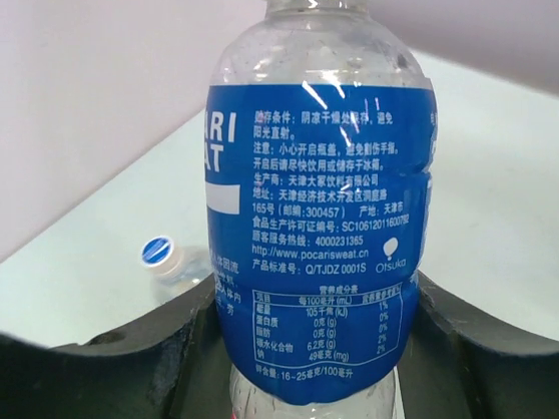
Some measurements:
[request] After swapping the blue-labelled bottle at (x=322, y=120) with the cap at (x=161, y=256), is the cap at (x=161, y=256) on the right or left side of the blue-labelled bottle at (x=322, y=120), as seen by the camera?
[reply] right
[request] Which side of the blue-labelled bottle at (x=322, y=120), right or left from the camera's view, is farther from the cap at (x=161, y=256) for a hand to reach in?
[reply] right
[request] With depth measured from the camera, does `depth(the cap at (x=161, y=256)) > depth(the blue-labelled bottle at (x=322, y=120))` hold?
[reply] yes
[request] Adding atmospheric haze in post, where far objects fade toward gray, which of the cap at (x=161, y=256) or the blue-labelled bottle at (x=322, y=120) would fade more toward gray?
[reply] the cap
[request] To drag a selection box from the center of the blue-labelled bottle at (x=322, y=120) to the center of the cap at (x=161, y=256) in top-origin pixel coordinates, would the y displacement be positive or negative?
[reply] positive
